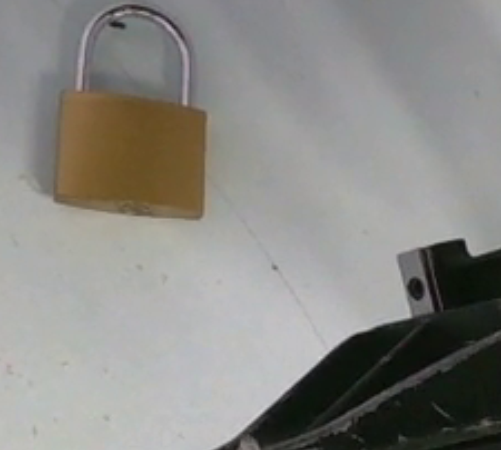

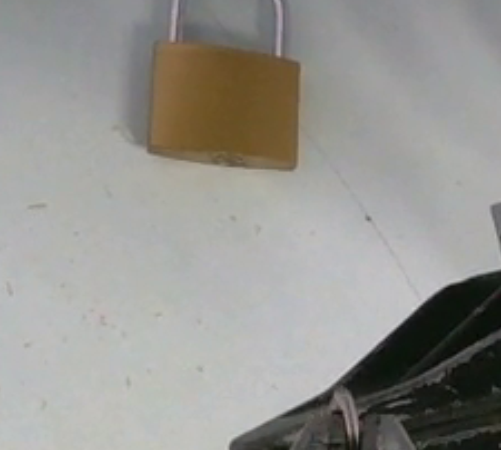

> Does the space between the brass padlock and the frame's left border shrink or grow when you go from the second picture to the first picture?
shrink
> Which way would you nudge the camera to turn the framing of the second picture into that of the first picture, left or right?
right
